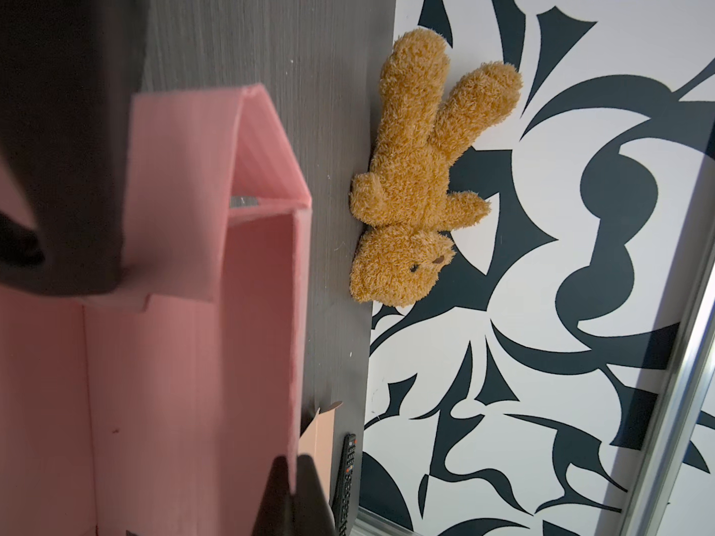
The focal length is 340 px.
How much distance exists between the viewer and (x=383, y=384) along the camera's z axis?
679 millimetres

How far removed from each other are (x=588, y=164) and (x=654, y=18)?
15.6 centimetres

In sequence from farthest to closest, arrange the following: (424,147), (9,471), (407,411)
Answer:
(407,411)
(424,147)
(9,471)

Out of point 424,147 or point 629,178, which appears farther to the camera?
point 629,178

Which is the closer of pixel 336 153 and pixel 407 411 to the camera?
pixel 336 153

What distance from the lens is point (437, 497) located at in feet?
2.279

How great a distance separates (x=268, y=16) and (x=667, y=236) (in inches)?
21.67

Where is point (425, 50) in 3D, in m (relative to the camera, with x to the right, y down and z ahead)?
(0.065, -0.209, 0.374)

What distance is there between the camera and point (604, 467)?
1.953ft

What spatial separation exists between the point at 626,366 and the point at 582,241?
0.180 metres

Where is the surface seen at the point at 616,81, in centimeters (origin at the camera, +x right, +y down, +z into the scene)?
(31.5, -21.8, 50.6)

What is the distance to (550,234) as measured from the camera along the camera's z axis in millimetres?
557

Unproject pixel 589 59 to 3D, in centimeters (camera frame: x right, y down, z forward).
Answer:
(28.6, -24.9, 50.7)

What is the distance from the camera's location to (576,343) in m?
0.575

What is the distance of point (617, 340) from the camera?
0.559 metres

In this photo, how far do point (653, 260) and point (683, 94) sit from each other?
0.616 ft

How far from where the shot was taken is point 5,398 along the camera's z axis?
99mm

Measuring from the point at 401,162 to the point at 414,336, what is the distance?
314 mm

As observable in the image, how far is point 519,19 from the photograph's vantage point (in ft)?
1.688

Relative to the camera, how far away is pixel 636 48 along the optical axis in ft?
1.623

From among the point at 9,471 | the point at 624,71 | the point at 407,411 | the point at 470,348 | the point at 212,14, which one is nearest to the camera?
the point at 9,471

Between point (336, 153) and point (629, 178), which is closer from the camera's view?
point (336, 153)

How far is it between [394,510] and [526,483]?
266mm
